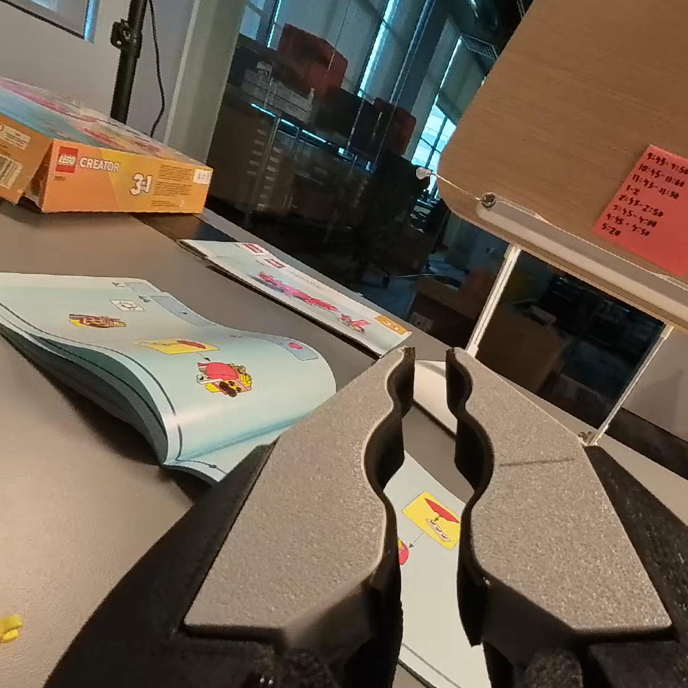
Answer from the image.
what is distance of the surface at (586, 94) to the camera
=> 39.0 centimeters.
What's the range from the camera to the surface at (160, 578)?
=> 7.4 centimeters.
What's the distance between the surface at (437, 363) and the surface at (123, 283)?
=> 28.4 centimeters.
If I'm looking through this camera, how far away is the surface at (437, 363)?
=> 50.6 centimeters.
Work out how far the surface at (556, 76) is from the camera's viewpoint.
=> 40.6 centimeters.
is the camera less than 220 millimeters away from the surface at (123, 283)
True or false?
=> False.
